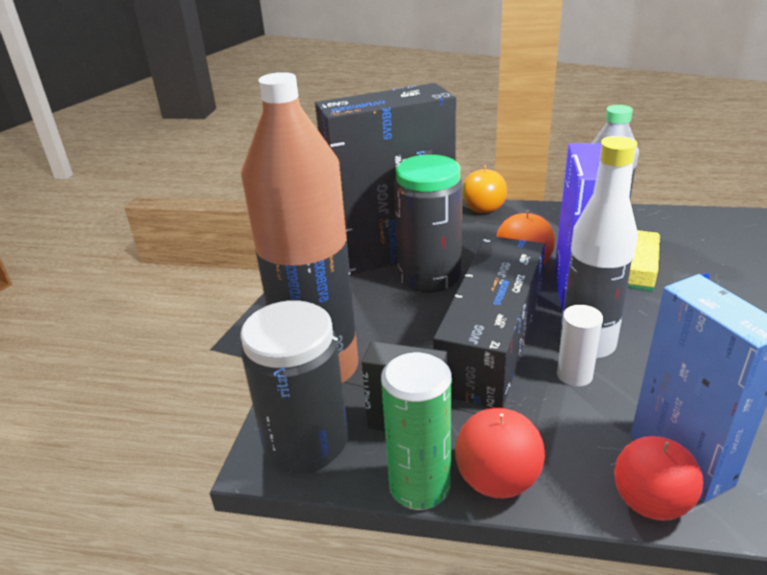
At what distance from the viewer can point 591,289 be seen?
2.138 feet

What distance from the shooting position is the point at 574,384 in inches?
26.13

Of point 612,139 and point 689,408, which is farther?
point 612,139

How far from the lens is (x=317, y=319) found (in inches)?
21.57

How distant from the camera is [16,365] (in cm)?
186.3

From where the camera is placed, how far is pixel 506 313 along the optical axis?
25.48 inches

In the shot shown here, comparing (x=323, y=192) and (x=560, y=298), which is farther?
(x=560, y=298)

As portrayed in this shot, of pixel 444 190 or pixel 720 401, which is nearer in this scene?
pixel 720 401

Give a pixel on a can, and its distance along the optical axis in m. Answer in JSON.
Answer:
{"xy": [417, 429], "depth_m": 0.492}

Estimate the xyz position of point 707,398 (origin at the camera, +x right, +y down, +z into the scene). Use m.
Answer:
(0.251, 0.086, 0.504)

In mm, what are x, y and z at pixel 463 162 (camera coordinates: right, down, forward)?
(354, -554, 2877)

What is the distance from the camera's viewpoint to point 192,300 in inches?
82.31

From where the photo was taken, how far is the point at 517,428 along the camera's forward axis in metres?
0.53

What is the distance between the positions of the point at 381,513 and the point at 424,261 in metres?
0.33

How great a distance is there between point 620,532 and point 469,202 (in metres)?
0.55

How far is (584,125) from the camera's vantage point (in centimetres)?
316.9

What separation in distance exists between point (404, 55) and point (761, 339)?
4271 millimetres

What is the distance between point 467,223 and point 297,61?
3807 millimetres
